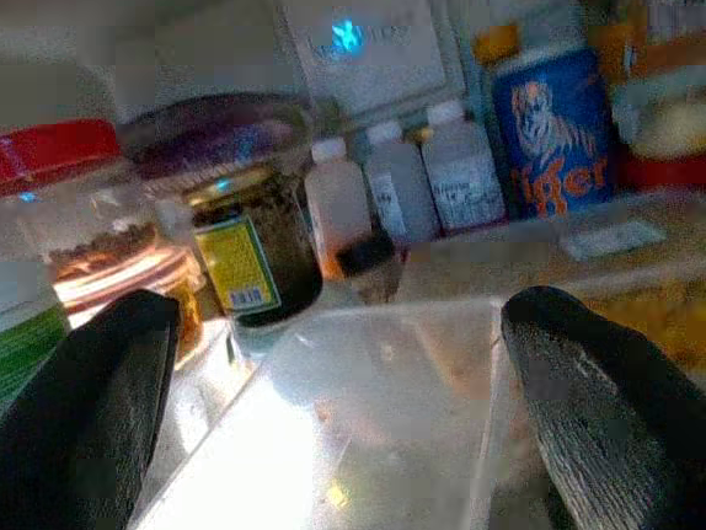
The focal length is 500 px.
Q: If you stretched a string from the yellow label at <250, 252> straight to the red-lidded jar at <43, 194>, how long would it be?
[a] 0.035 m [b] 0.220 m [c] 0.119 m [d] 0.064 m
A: c
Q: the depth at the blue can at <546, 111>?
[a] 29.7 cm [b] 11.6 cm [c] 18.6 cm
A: a
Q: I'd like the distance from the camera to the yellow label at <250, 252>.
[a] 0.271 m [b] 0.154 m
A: a
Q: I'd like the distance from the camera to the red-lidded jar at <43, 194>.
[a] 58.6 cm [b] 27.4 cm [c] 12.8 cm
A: b
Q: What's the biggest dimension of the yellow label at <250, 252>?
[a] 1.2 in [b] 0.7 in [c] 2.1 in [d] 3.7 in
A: c
